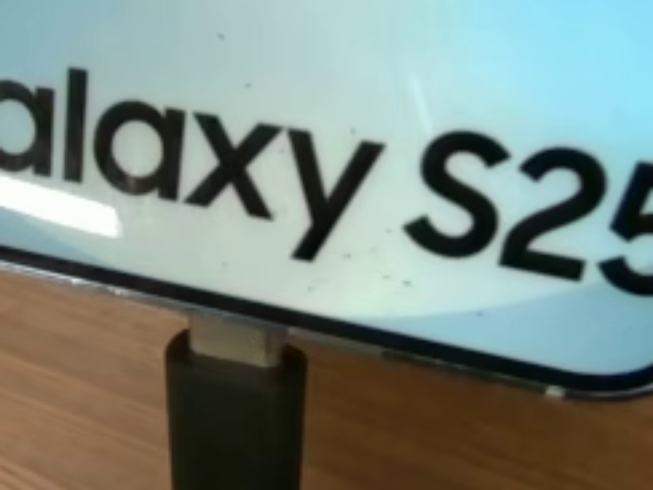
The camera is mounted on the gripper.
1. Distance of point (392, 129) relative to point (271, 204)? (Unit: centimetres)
1.0 centimetres
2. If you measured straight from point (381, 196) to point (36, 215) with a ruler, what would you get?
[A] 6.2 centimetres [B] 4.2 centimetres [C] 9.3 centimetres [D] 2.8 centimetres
[D] 2.8 centimetres
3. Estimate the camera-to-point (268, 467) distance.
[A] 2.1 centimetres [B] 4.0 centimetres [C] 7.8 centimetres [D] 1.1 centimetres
[C] 7.8 centimetres
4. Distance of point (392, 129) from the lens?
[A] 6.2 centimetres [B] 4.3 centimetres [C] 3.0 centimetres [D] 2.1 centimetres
[A] 6.2 centimetres
